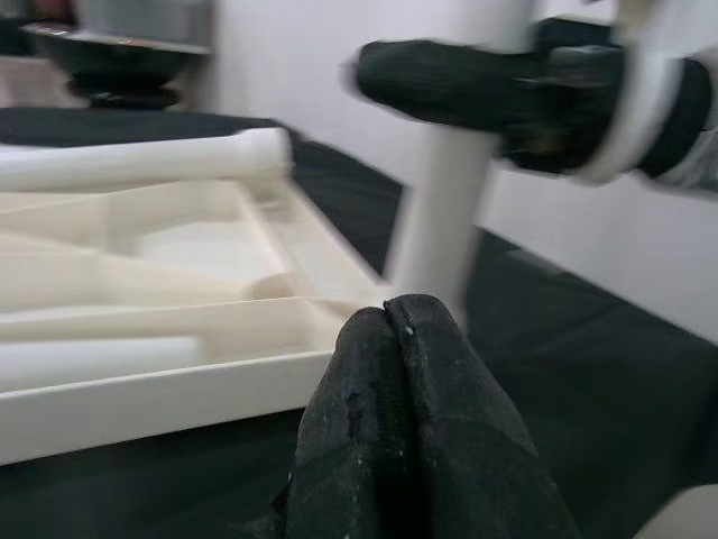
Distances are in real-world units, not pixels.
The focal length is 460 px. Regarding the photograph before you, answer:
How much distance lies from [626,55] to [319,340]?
0.589 ft

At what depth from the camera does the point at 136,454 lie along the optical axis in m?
0.179

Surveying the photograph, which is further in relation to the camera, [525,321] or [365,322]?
[525,321]

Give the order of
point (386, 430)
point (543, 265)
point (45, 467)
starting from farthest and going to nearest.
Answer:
point (543, 265)
point (45, 467)
point (386, 430)

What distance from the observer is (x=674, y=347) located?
1.185 ft

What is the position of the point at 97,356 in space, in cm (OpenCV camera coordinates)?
(-11.0, 3.5, 18.4)

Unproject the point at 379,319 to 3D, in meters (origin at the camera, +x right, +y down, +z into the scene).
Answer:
(0.003, 0.009, 0.083)

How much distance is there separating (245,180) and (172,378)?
0.258 meters

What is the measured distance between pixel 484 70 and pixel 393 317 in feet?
0.355

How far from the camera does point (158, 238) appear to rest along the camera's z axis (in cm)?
33.3

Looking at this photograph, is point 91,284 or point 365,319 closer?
point 365,319

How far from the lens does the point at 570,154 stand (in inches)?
7.09

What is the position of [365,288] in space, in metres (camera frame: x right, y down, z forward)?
(0.000, 0.010, 0.256)

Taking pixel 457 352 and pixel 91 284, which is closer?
pixel 457 352

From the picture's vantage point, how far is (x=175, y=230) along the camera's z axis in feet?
1.134

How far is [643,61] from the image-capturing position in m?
0.166

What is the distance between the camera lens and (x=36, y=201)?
12.60 inches

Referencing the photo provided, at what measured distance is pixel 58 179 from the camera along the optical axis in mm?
340

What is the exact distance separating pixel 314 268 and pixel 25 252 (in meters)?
0.165

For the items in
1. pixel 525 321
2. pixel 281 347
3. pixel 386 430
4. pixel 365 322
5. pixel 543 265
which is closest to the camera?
pixel 386 430

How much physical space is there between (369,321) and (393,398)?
0.063ft

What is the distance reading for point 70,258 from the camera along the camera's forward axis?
25.0 centimetres

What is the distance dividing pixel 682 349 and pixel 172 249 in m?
0.399
